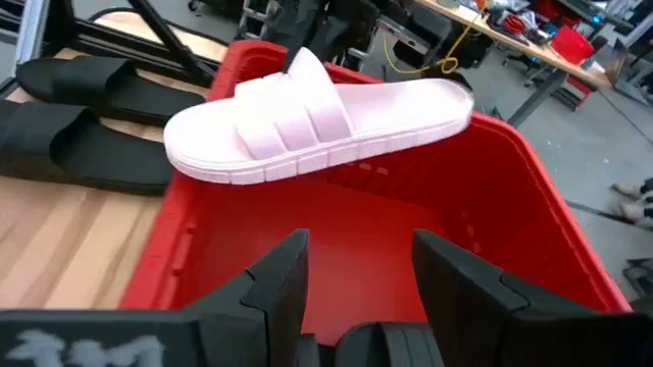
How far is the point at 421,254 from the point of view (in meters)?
0.097

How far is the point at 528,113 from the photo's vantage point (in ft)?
8.812

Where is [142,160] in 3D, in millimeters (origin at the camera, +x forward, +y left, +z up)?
(447, 251, 35)

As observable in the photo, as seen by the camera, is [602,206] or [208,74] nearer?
[208,74]

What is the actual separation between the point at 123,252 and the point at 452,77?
2.419 metres

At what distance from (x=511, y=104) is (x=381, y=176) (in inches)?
130.02

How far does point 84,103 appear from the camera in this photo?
474mm

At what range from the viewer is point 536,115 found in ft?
11.427

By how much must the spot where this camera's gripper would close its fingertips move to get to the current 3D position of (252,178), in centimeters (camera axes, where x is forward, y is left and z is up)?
(12.5, 6.3, 2.4)

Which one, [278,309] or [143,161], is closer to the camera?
[278,309]

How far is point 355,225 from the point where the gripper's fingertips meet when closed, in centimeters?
43.4

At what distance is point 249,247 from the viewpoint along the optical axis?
451 millimetres

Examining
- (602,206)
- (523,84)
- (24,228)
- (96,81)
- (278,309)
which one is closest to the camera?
(278,309)

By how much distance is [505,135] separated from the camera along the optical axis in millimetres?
493

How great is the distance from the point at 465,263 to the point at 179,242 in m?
0.195

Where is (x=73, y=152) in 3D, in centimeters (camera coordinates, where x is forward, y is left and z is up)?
(41.4, 31.9, 4.2)

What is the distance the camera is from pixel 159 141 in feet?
1.677

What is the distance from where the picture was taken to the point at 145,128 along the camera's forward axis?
0.515 meters

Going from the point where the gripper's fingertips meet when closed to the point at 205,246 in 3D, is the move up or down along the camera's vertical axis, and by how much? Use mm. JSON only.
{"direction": "down", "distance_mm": 53}

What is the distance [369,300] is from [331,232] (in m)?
0.114

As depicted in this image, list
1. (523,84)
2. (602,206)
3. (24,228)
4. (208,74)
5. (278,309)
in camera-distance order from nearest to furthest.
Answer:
(278,309) → (24,228) → (208,74) → (602,206) → (523,84)

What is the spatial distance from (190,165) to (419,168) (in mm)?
409

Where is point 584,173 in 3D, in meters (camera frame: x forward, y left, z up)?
(3.008, -2.347, 0.113)

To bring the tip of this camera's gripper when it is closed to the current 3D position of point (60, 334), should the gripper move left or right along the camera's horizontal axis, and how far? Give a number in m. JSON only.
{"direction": "left", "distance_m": 0.039}

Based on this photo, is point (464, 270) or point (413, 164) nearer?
point (464, 270)

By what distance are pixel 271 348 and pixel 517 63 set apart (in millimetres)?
4699

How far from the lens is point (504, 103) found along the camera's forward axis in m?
3.221
